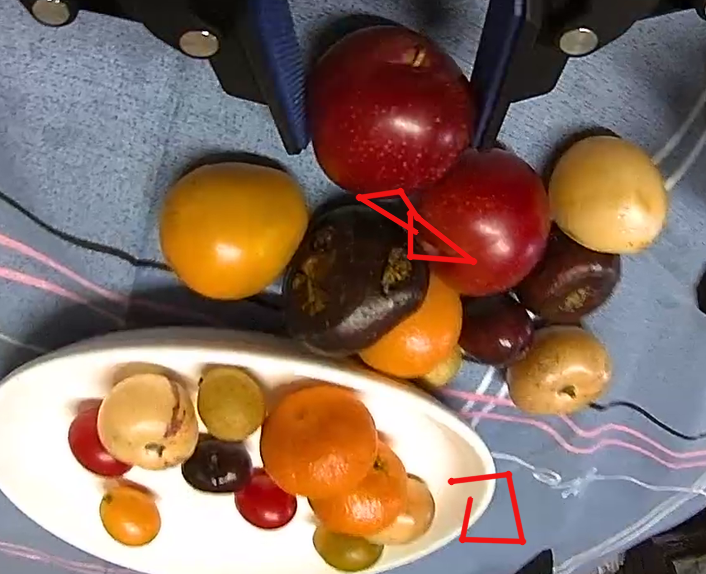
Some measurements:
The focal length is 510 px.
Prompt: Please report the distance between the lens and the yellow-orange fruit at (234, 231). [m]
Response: 0.125

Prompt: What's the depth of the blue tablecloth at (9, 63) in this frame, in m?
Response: 0.109

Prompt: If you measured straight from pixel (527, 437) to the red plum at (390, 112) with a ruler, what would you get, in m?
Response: 0.227

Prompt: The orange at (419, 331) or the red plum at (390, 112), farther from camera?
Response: orange

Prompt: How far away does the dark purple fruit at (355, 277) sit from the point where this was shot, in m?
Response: 0.133

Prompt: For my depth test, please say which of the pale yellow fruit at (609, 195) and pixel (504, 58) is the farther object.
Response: pale yellow fruit at (609, 195)

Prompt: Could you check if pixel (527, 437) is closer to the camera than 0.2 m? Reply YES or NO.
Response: NO.

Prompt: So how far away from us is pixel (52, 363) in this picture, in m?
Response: 0.144

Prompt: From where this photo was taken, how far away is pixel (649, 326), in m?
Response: 0.214

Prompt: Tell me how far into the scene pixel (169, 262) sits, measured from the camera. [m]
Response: 0.130

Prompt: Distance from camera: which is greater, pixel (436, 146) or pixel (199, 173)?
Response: pixel (199, 173)

